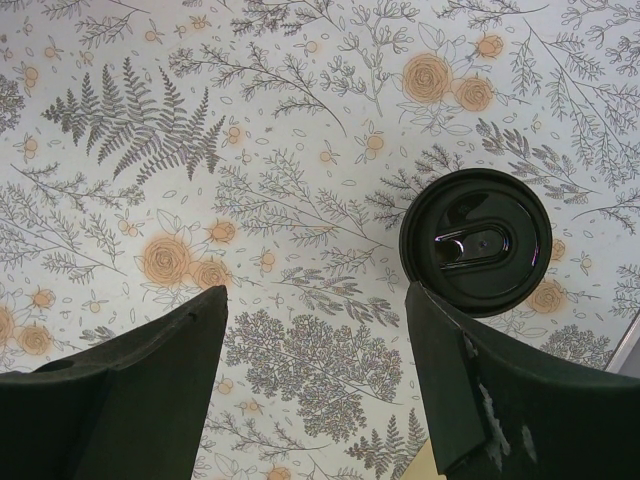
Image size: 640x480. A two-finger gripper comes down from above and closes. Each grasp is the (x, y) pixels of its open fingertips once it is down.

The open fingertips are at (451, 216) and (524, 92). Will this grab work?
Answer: No

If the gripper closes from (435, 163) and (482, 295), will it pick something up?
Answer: No

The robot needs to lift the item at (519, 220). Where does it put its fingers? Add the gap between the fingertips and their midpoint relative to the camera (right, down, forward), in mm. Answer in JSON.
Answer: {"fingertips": [[455, 305], [477, 165]], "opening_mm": 90, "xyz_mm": [93, -5, 251]}

